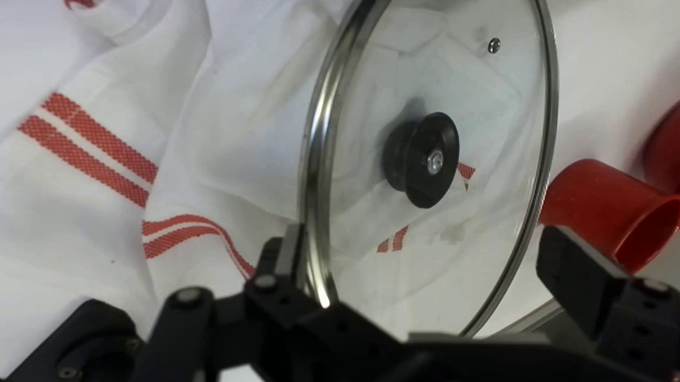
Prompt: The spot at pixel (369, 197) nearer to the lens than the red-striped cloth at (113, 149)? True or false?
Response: False

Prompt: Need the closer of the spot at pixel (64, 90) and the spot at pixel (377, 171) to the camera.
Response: The spot at pixel (64, 90)

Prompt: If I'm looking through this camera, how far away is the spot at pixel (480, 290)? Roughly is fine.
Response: 45 centimeters

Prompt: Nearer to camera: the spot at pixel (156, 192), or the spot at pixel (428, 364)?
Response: The spot at pixel (428, 364)

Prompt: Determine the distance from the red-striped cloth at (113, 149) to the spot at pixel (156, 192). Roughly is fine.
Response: 3 centimeters

